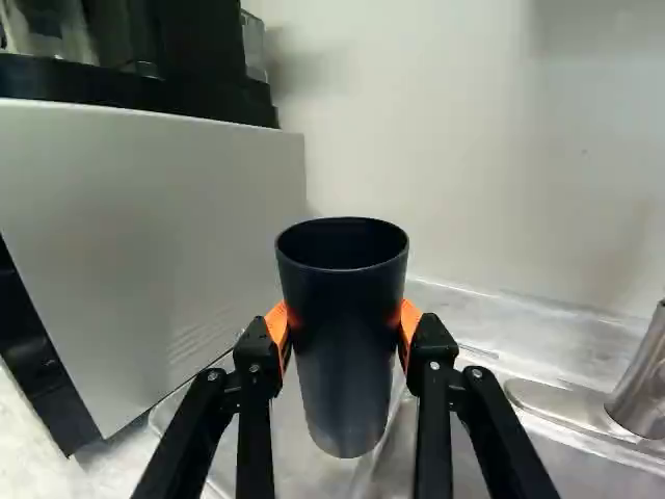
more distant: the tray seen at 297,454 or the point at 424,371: the tray seen at 297,454
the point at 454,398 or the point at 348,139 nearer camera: the point at 454,398
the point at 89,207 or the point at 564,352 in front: the point at 89,207
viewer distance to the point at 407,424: 30.4 cm
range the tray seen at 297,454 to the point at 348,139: 45.9 cm
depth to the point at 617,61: 26.3 cm
